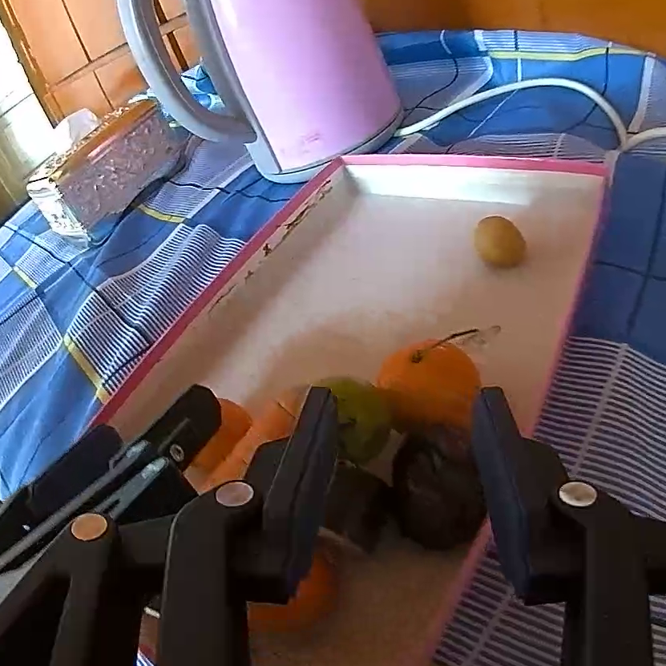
1. Swiping on a touchscreen showing this image from the small pale fruit at (502, 246) straight over to the pink electric kettle, would the swipe go left or right?
Left
2. Which one, the small pale fruit at (502, 246) or the pink electric kettle, is not the leftmost of the two?
The small pale fruit
